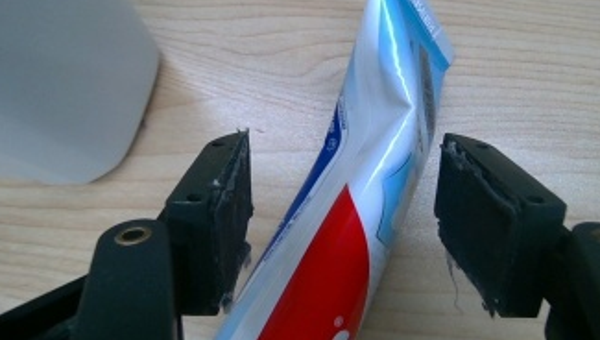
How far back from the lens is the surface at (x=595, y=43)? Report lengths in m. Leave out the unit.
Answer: 0.150
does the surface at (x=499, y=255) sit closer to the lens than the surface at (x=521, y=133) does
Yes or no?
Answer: Yes.
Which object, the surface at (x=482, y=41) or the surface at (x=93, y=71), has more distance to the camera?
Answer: surface at (x=482, y=41)
